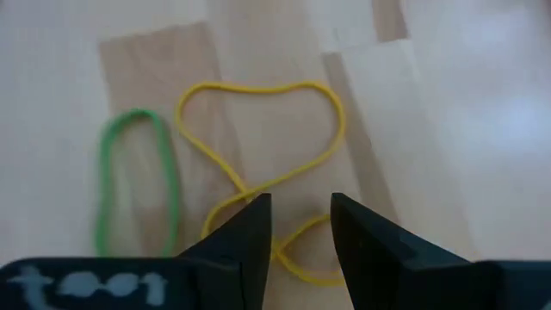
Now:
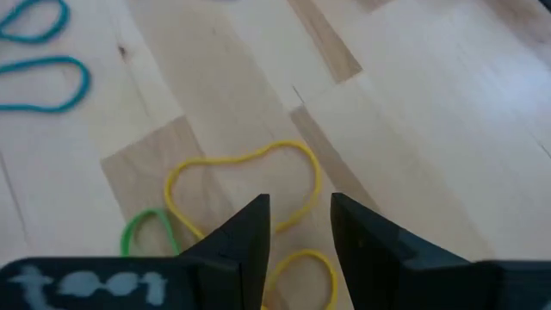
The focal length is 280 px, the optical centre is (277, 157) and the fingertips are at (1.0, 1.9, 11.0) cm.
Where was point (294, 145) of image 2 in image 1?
[319, 91]
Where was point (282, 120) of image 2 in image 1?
[313, 60]
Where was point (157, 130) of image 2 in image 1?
[174, 27]
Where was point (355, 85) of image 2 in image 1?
[397, 49]
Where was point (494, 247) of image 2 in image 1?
[483, 239]
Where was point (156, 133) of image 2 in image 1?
[171, 32]
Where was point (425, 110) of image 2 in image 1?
[458, 97]
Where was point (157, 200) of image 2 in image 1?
[160, 109]
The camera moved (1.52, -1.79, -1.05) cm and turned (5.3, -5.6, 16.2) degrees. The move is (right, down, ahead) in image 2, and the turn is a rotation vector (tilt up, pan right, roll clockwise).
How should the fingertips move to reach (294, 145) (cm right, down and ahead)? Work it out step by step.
Same point in image 1: (319, 91)
Lens distortion: small
Without the rotation = (319, 91) rotated by (-5.3, 5.6, -16.2) degrees = (329, 104)
Disparity in y = 104 − 145 = -41 px
Pixels from centre = 104 − 157 = -53 px
Depth = (focal length × move down − pixels from centre × move ahead) / disparity = (280 × (-1.79) − (-53) × (-1.05)) / (-41) = (-501.2 − 55.65) / (-41) = -556.85 / (-41) = 13.6 cm
Right of the camera = (x − centre x) × depth / focal length = (294 − 277) × 13.6 / 280 = 0.8 cm
Down from the camera = (y − centre y) × depth / focal length = (145 − 157) × 13.6 / 280 = -0.6 cm
Offset = (right, down, depth) − fingertips = (0.8, -0.6, 13.6) − (1.0, 1.9, 11.0) = (-0.2, -2.5, 2.6) cm
If I closed now, would that point be between the fingertips? no
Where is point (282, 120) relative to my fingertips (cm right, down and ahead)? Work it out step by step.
Same point in image 1: (313, 60)
Lens distortion: small
Without the rotation = (313, 60) rotated by (-5.3, 5.6, -16.2) degrees = (315, 77)
Disparity in y = 77 − 120 = -43 px
Pixels from centre = 77 − 157 = -80 px
Depth = (focal length × move down − pixels from centre × move ahead) / disparity = (280 × (-1.79) − (-80) × (-1.05)) / (-43) = (-501.2 − 84) / (-43) = -585.2 / (-43) = 13.6 cm
Right of the camera = (x − centre x) × depth / focal length = (282 − 277) × 13.6 / 280 = 0.2 cm
Down from the camera = (y − centre y) × depth / focal length = (120 − 157) × 13.6 / 280 = -1.8 cm
Offset = (right, down, depth) − fingertips = (0.2, -1.8, 13.6) − (1.0, 1.9, 11.0) = (-0.8, -3.7, 2.6) cm
If I closed now, would that point be between the fingertips? no
